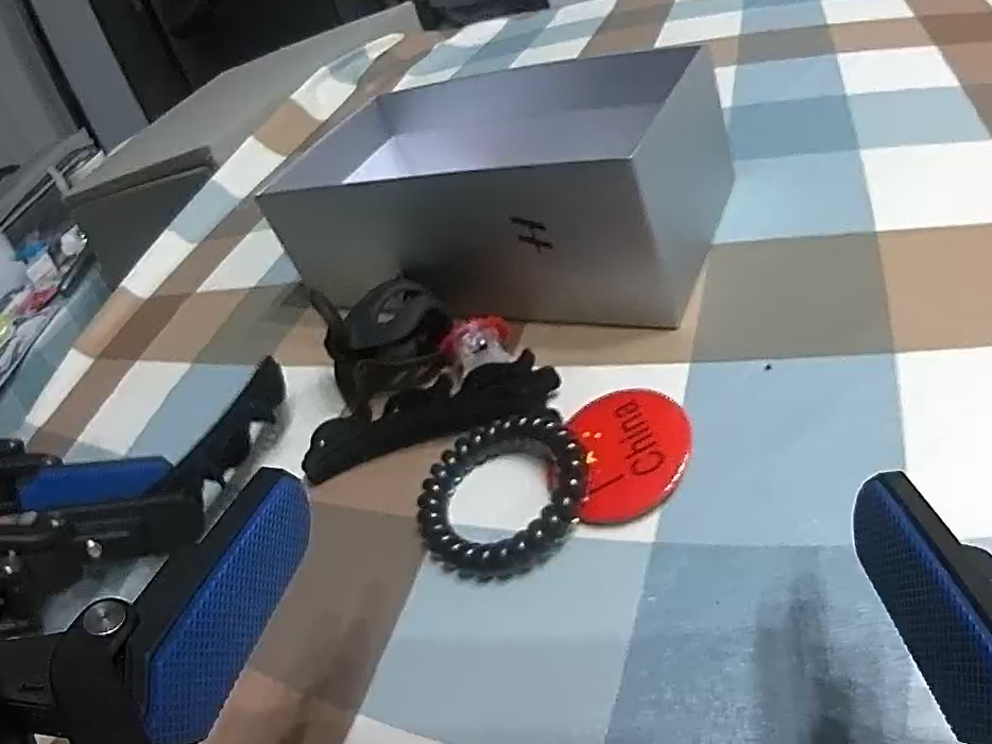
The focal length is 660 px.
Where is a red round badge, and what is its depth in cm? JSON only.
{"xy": [635, 437], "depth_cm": 17.5}
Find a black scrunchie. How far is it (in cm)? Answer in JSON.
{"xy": [542, 437], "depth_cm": 18.6}
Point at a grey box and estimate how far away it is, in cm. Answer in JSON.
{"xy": [565, 192], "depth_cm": 19.5}
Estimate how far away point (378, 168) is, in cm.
32.9
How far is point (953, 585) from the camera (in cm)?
7.2
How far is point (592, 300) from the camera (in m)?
0.222
